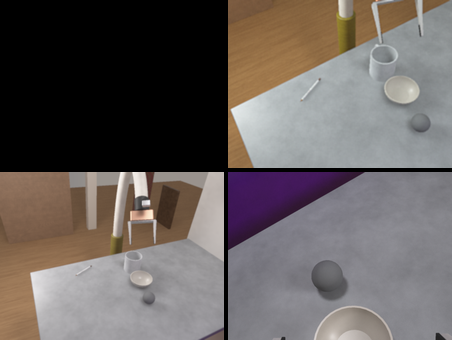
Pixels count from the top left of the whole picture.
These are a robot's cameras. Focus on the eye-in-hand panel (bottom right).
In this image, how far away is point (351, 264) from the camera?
0.457 metres

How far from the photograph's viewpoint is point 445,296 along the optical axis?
1.283ft

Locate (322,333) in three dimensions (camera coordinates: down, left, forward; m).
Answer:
(0.120, 0.027, 0.355)

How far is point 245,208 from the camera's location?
2.164 ft

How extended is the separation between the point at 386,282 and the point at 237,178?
467 millimetres

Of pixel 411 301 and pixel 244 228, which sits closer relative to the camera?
pixel 411 301

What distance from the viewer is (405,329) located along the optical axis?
1.202 ft

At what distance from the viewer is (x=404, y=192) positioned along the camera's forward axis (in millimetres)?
562

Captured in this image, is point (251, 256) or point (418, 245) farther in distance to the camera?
point (251, 256)

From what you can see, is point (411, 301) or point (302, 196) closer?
point (411, 301)

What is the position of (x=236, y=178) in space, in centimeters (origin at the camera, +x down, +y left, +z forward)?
(-20.4, 27.2, 59.4)

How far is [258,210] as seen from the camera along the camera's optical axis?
0.688 m

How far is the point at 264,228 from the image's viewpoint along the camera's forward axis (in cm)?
74.2

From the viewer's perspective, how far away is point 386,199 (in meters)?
0.558

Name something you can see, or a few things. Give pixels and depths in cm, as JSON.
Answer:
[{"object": "ball", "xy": [327, 276], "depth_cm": 38.6}]

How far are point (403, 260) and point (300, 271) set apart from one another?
0.203 meters

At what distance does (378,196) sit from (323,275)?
28.3 cm

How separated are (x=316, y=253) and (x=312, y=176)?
349 millimetres
